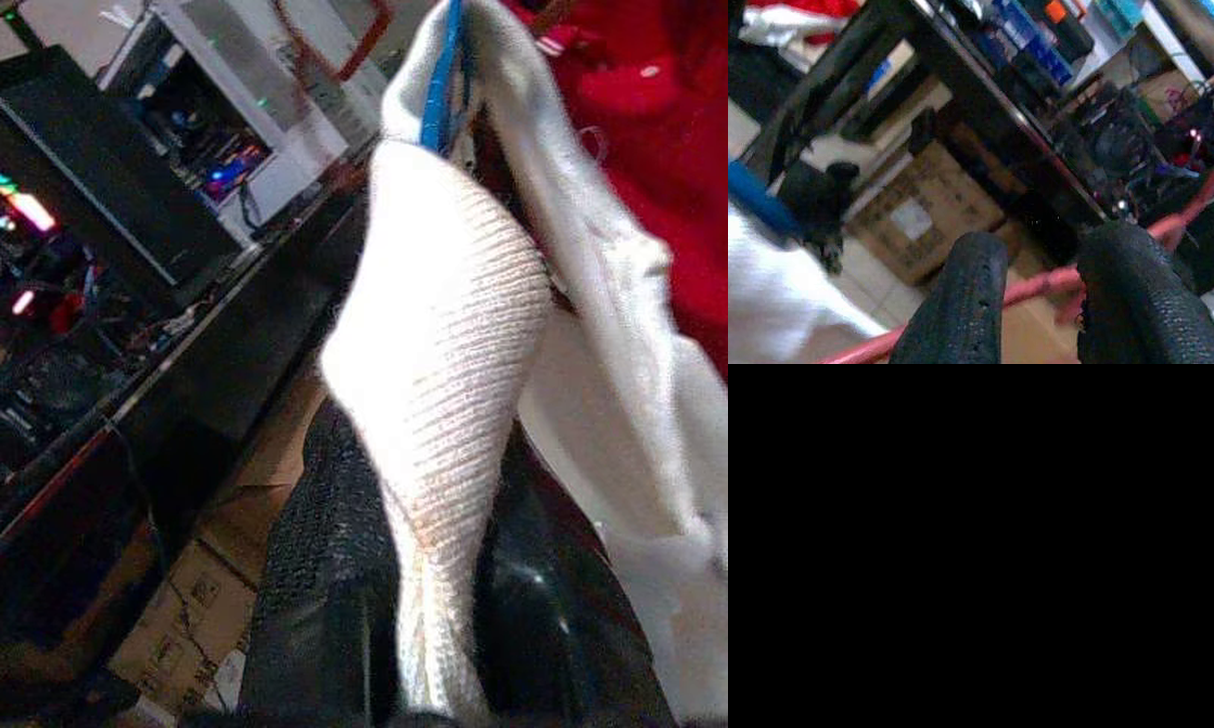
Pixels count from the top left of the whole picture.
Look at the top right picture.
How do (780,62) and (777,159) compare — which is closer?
(777,159)

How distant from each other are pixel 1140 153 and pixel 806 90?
717 millimetres

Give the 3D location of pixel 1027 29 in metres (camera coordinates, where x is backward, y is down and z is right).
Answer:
(-1.110, -0.382, 0.140)

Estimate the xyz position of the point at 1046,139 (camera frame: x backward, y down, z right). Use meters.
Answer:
(-0.794, -0.077, 0.136)

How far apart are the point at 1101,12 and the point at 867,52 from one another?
0.70m

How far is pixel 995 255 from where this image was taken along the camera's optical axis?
8.7 centimetres

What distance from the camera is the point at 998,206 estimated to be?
119.7 cm

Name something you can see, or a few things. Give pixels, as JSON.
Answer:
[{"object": "pink wire", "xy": [1040, 282]}]

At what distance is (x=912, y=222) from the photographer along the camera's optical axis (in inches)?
48.81

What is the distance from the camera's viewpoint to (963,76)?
773 mm

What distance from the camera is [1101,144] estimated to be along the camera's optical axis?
976 millimetres

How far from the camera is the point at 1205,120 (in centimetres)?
107.9

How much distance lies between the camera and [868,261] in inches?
50.33

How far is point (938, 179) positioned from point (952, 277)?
43.52 inches

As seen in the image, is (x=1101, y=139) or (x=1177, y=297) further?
(x=1101, y=139)

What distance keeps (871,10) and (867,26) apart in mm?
29

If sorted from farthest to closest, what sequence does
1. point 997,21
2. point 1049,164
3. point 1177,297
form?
point 997,21, point 1049,164, point 1177,297

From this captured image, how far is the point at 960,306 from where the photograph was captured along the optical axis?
2.71 inches
